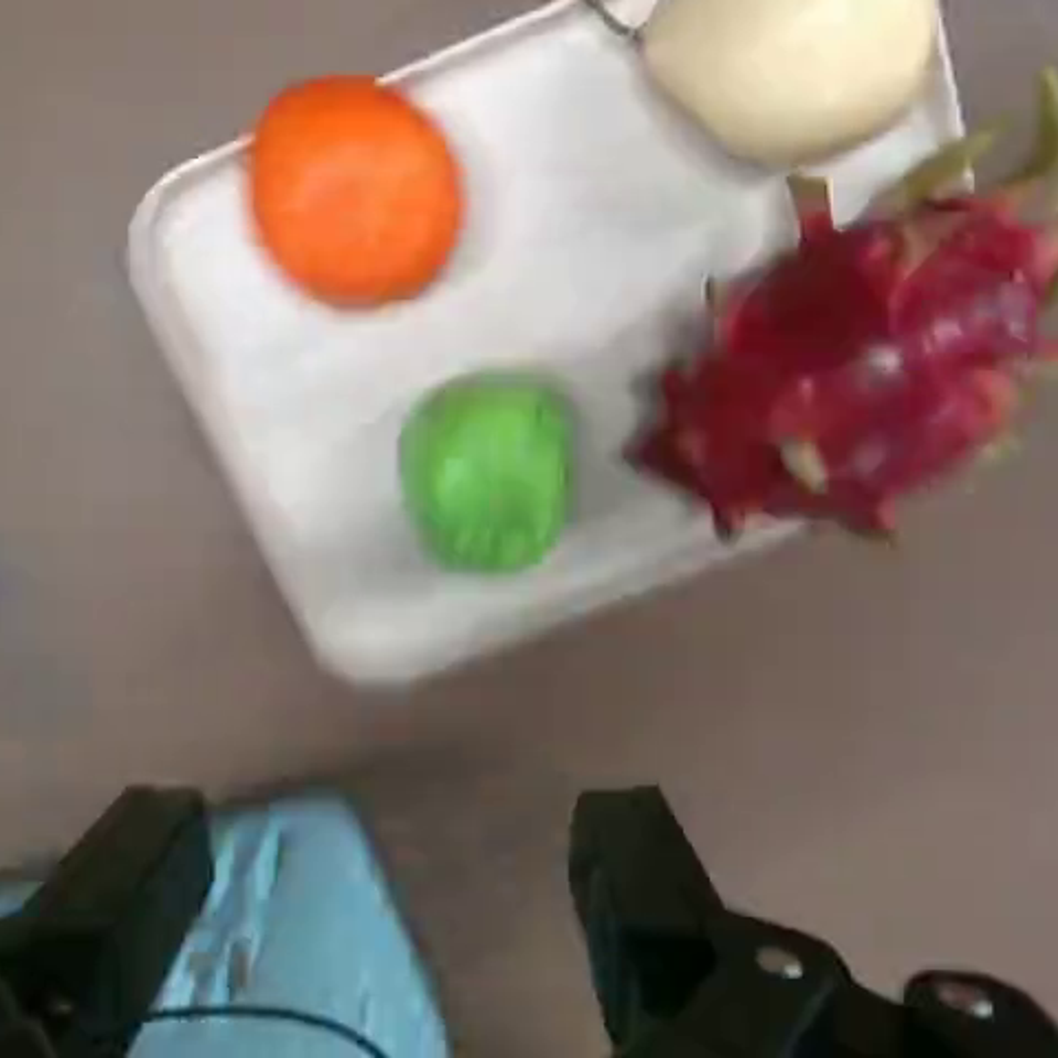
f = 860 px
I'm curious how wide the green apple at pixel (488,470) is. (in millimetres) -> 65 mm
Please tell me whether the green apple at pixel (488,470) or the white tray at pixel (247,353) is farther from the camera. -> the white tray
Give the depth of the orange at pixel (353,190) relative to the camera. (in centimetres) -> 25.8 cm
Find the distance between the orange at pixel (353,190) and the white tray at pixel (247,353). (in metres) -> 0.100 m
